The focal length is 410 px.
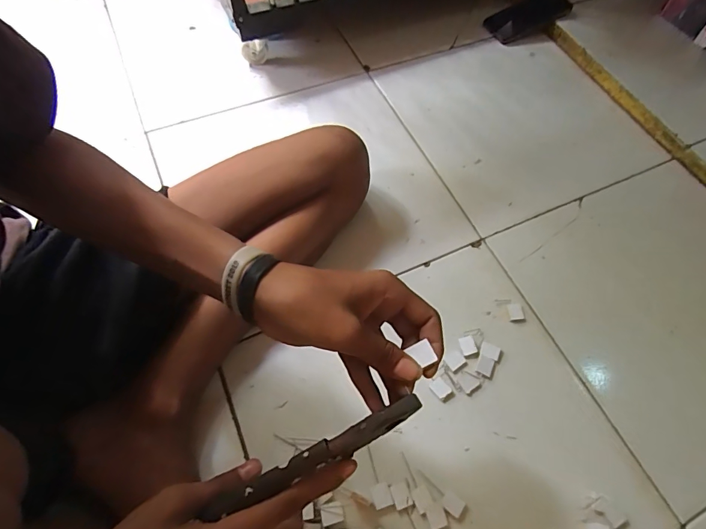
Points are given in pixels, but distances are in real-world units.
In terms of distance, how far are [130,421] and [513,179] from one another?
599 mm

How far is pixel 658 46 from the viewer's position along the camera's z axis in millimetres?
761

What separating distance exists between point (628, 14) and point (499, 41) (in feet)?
0.876

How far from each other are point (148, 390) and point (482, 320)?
39.9 cm

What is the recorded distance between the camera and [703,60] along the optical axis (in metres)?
0.743

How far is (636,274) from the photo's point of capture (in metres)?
0.584

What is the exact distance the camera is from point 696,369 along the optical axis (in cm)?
53.2

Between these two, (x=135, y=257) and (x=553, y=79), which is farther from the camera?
(x=553, y=79)

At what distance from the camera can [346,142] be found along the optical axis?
538mm

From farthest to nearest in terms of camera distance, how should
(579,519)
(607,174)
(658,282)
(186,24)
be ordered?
(186,24) → (607,174) → (658,282) → (579,519)

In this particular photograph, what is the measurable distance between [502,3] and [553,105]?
0.899 ft

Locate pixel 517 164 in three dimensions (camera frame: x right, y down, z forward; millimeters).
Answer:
(265, -162, 651)

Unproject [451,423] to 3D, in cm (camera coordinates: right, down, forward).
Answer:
(11.6, 18.5, 48.1)

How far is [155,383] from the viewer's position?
0.457m

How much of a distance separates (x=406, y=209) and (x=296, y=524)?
16.74 inches

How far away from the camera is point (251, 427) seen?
486mm

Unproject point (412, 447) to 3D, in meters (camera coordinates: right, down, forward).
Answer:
(0.069, 0.207, 0.471)

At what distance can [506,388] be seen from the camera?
0.501 meters

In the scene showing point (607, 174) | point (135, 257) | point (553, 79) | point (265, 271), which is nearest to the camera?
point (265, 271)

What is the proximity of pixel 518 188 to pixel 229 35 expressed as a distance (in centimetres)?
62.4

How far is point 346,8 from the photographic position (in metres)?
0.720

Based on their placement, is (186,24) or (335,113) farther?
(186,24)

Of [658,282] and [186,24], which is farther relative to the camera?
[186,24]
